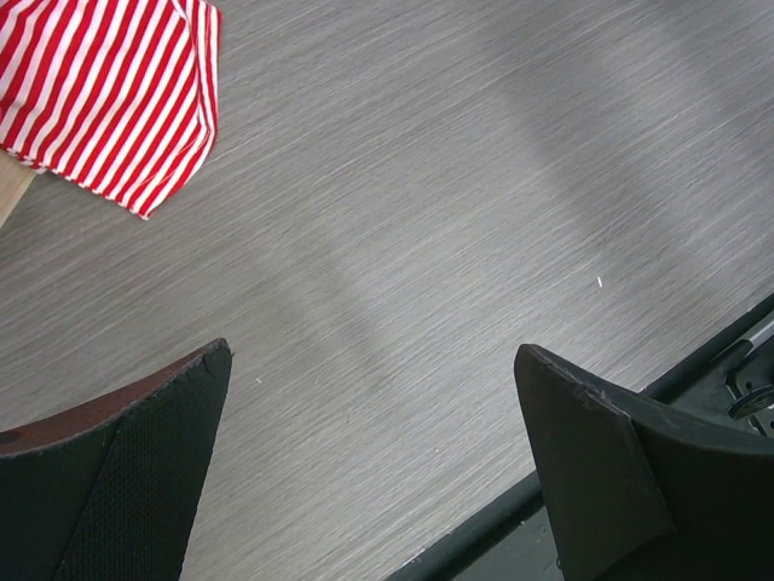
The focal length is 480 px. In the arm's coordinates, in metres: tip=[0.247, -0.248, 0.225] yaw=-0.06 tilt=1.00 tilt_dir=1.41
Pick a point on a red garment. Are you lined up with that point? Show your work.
Red garment: pixel (109, 81)
Where the gripper would land if lowered straight down: (336, 350)
Error right in the picture ~ -0.146 m
Error up in the picture ~ 0.167 m
Picture right, in the arm's axes = (cos(yaw), sin(yaw)) = (cos(-0.06), sin(-0.06)) = (0.998, -0.060)
Picture up, in the arm's axes = (-sin(yaw), cos(yaw)) = (0.060, 0.998)
Move = error right * picture right + error up * picture up = -0.146 * (0.998, -0.060) + 0.167 * (0.060, 0.998) = (-0.136, 0.175) m
Target = tip + move = (0.247, -0.248) + (-0.136, 0.175) = (0.111, -0.073) m
Length of the move = sqrt((-0.136)**2 + 0.175**2) = 0.222 m
Lined up (within 0.02 m)? 0.222 >= 0.02, so no
